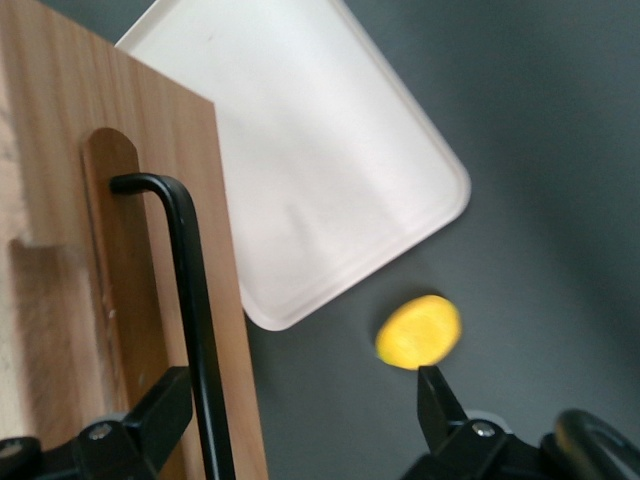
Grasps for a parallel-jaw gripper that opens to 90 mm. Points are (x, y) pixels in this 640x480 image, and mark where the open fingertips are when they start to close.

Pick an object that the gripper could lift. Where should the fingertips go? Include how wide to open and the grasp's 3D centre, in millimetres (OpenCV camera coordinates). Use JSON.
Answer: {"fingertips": [[394, 292], [442, 363]], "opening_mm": 84, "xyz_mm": [92, 86, 380]}

